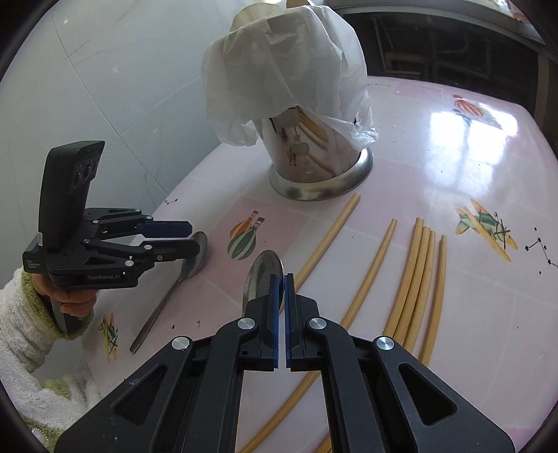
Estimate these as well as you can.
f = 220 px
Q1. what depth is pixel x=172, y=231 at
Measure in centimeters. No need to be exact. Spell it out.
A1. twenty centimetres

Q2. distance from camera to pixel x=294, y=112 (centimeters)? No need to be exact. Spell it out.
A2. fourteen centimetres

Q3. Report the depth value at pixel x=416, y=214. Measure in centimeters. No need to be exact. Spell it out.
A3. sixteen centimetres

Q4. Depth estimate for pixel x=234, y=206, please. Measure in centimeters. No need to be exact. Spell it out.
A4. twenty-four centimetres

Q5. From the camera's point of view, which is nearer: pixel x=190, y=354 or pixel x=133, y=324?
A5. pixel x=190, y=354

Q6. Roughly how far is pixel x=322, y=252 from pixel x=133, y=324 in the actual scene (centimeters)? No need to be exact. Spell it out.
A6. twenty-three centimetres

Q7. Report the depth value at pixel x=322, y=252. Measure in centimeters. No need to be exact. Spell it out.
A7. seventeen centimetres

